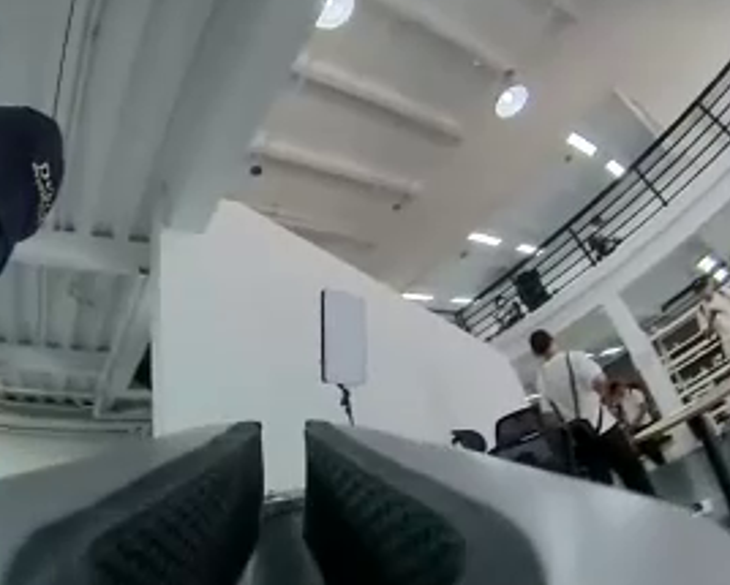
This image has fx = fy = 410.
Pixel x=80, y=219 is less than 3m from camera, true?
Yep
For pixel x=418, y=23 and pixel x=118, y=156, how much farther from the camera is the first, in m?
3.04
How much farther from the camera is pixel x=567, y=151 than pixel x=126, y=25, in m?
4.90
Could you work out the distance between pixel x=567, y=151 and pixel x=377, y=365, in m?
5.07
Give the depth of pixel x=377, y=365 relative to the camera. Give it in m.
3.23
the depth at pixel x=363, y=36, in m?
4.79
I need the actual distance from pixel x=118, y=156 to pixel x=126, y=25, not the on-screen one. Give it in m.
0.73
